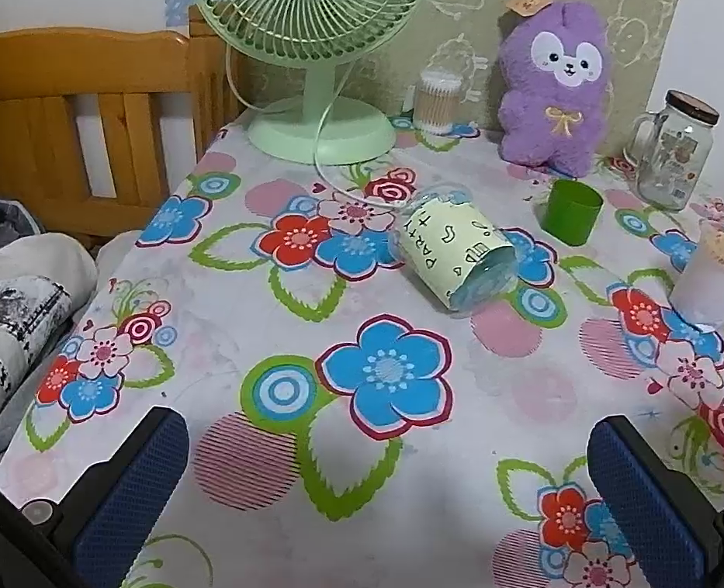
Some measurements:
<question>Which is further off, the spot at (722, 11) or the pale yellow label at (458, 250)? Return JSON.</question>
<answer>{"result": "spot at (722, 11)"}</answer>
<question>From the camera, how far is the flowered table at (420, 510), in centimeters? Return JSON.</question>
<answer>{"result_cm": 23.0}</answer>
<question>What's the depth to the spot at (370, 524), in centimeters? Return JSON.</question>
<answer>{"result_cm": 22.2}</answer>
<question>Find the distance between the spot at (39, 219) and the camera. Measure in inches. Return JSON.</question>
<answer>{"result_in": 29.3}</answer>
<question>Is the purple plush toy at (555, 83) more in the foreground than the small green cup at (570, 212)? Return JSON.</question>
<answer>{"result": false}</answer>
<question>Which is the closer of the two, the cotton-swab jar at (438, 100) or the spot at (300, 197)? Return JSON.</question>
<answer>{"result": "spot at (300, 197)"}</answer>
